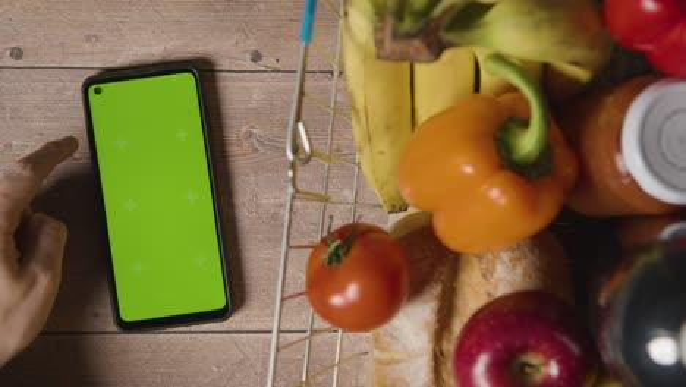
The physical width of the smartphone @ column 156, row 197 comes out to 7 cm.
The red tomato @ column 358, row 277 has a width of 6 cm.
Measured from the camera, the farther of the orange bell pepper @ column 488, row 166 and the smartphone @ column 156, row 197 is the smartphone.
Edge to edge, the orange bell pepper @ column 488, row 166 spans 9 cm.
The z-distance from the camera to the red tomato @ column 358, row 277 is 65 cm.
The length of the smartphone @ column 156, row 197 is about 17 cm.
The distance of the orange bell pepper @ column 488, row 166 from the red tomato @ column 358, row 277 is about 9 cm.
